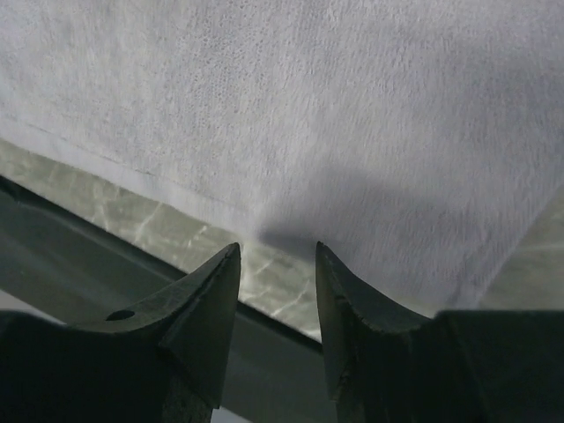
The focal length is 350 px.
Report the depth value at the surface at (466,268). Use cm. Round it. Number only.
14
Is the surface at (98,272) less than 10 cm from the camera? Reply YES or NO.
NO
Which of the surface at (152,292) or the surface at (140,199) is the shorter distance from the camera?
surface at (140,199)
Depth of the surface at (428,121) from the viewer, in cm? Round it. Number only.
11
Find the distance between the surface at (549,131) and the camera. Use cm. Round it. Number only.
10
how far away is the surface at (365,113) from the camera in this shot
Use cm. Round it. Number only.
12
How far is it from the surface at (365,113) over to the surface at (549,131), in cm? Round it. Number only.
6
